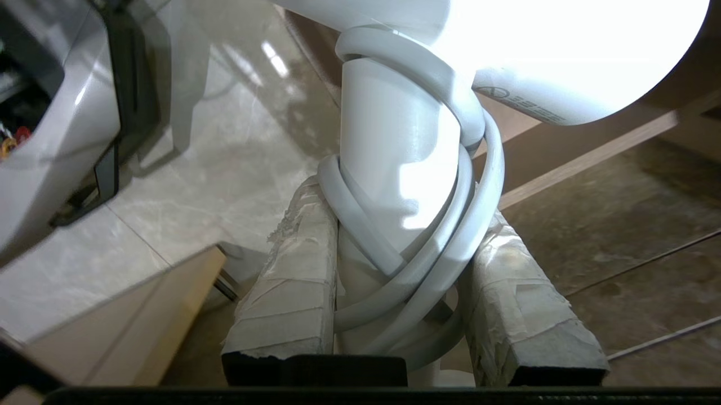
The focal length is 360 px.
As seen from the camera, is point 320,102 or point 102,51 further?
point 320,102

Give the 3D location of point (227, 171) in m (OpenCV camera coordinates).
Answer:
(-0.298, -0.069, 0.796)

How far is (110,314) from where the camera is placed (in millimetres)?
832

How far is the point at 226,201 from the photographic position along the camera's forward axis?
82.8 centimetres

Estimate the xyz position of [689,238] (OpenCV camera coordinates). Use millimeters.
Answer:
(368, 41, 400)

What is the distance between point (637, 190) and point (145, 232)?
3.184 ft

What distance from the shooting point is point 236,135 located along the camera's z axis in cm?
76.3

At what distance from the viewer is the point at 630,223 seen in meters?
0.457

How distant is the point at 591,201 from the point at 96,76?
28.06 inches

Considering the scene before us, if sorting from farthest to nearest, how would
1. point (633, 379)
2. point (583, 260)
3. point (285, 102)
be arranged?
point (285, 102), point (583, 260), point (633, 379)

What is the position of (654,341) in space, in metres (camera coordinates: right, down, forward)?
(0.282, 0.134, 0.343)

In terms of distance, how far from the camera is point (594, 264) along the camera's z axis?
0.440 meters

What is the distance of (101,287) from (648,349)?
110.8cm

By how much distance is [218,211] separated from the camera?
84.0 cm

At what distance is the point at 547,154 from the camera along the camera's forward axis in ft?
1.623

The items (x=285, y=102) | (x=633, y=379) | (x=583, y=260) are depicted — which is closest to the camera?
(x=633, y=379)

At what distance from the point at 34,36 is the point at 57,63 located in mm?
36

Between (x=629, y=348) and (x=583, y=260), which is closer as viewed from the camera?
(x=629, y=348)

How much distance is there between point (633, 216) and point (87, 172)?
0.800m

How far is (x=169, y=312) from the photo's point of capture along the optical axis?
2.291 feet

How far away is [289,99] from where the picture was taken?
0.737 metres

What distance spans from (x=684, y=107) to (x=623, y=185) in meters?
0.124

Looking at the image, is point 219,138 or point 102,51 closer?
point 102,51
